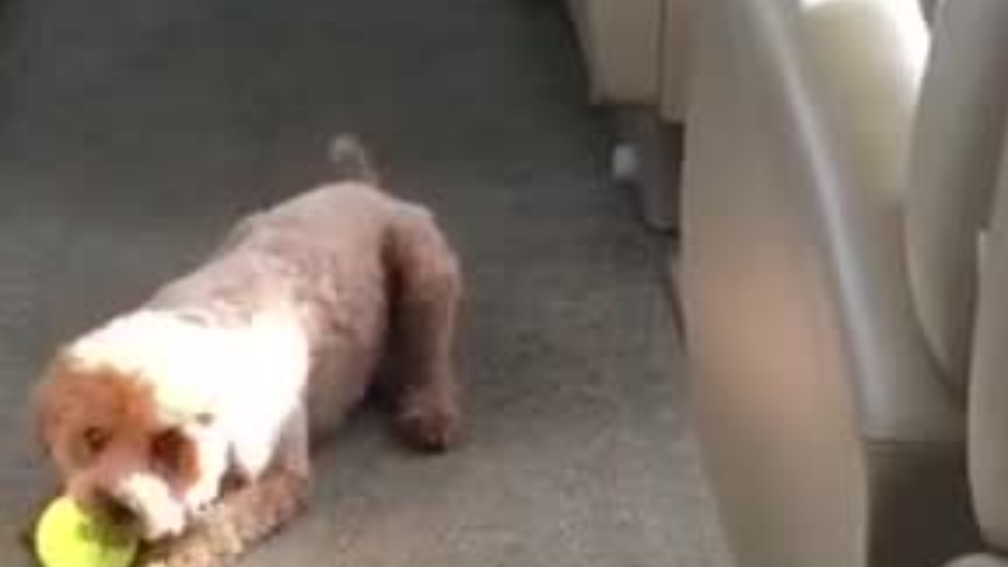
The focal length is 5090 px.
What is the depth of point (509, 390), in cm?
320.9
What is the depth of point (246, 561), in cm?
298.6
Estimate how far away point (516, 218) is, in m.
3.47
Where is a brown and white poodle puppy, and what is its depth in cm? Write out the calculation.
Pixel: (257, 372)
Opposite edges: (89, 505), (439, 229)
Apparent size = √((439 - 89)² + (505 - 229)²) = 446 px
True size ≈ 26.3 cm
Distance = focal length × true size / apparent size = 5090 × 26.3 / 446 = 300.2 cm
